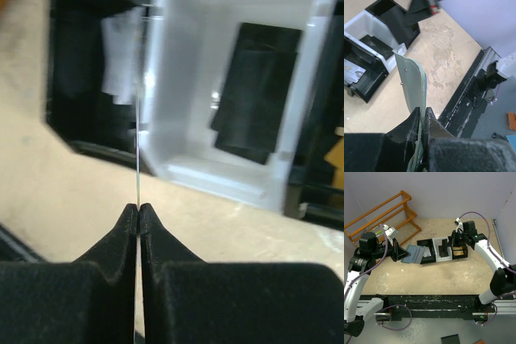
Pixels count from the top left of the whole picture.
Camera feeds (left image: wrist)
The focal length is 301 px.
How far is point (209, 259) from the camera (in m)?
0.330
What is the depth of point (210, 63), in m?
0.286
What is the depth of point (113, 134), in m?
0.363
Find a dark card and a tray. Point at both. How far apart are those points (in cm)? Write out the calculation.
Dark card: pixel (257, 90), depth ~ 26.7 cm
Tray: pixel (227, 181), depth ~ 25.9 cm
Difference in the image plane ~ 8.7 cm
Depth difference = 26.7 - 25.9 = 0.8 cm
Distance = sqrt(difference in the image plane**2 + depth difference**2) = sqrt(8.7**2 + 0.8**2) = 8.7 cm
